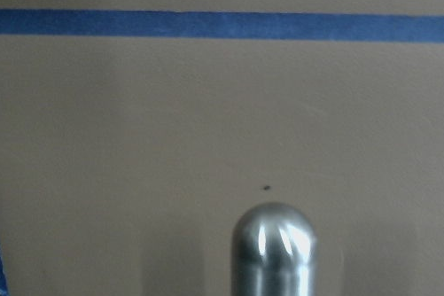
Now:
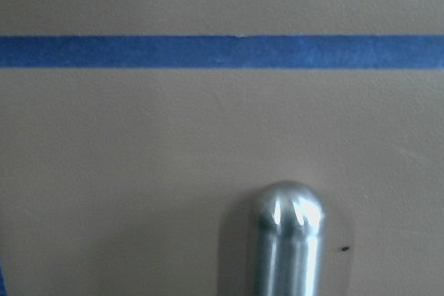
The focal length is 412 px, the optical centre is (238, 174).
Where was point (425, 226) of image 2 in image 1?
[328, 168]
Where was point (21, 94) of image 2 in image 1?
[8, 56]
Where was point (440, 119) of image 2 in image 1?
[333, 80]
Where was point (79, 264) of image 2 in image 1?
[53, 199]
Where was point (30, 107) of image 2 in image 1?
[15, 67]
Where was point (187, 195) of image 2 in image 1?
[139, 141]
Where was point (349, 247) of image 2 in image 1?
[270, 187]
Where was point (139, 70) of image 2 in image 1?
[100, 38]
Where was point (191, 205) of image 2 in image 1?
[143, 149]
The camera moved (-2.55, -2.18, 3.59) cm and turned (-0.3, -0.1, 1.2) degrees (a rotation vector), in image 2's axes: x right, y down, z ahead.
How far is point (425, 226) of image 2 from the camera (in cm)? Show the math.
Match in image 1: (328, 168)
Lens distortion: small
With the camera's turn undone = (328, 168) rotated by (0.3, 0.1, -1.2) degrees = (329, 164)
Parallax in x = 329 - 425 = -96 px
Pixels from centre = 329 - 238 = 91 px
Depth = (focal length * move right - pixels from centre * move ahead) / parallax = (412 * (-2.55) - 91 * 3.59) / (-96) = (-1050.6 - 326.69) / (-96) = -1377.29 / (-96) = 14.3 cm
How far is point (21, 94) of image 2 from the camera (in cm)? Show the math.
Match in image 1: (8, 56)
Lens distortion: small
With the camera's turn undone = (8, 56) rotated by (0.3, 0.1, -1.2) degrees = (6, 59)
Parallax in y = 59 - 94 = -35 px
Pixels from centre = 59 - 174 = -115 px
Depth = (focal length * move down - pixels from centre * move ahead) / parallax = (412 * (-2.18) - (-115) * 3.59) / (-35) = (-898.16 - (-412.85)) / (-35) = -485.31 / (-35) = 13.9 cm
